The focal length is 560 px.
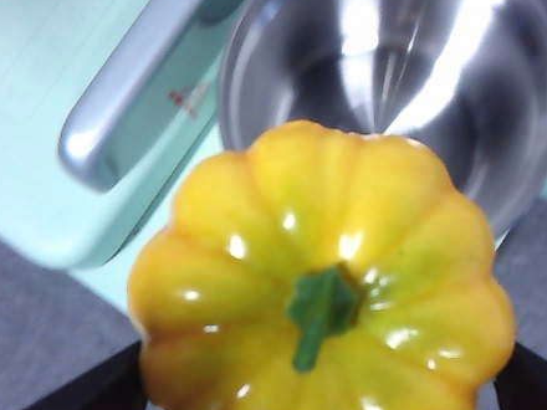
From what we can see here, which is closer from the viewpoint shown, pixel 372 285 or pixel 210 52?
pixel 372 285

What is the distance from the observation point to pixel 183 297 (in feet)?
0.33

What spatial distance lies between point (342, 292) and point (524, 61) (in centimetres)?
20.0

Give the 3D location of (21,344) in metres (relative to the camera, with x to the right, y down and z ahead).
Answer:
(-0.173, 0.097, 0.402)

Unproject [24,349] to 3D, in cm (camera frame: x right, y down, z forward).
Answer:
(-17.1, 10.0, 40.1)

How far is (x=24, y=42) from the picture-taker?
0.33 m

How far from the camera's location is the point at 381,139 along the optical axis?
0.11m

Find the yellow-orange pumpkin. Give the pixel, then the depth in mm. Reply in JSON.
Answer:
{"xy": [323, 311], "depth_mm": 94}

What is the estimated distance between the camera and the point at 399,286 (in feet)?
0.33

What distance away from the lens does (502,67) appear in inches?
10.20

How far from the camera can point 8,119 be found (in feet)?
1.07

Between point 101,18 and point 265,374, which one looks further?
point 101,18

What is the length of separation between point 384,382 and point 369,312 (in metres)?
0.01

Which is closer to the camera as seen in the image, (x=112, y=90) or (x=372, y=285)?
(x=372, y=285)

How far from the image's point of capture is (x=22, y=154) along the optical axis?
0.32 meters

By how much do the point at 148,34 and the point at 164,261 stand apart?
206 millimetres

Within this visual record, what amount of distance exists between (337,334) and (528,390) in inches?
1.42

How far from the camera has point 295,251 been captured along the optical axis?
104mm
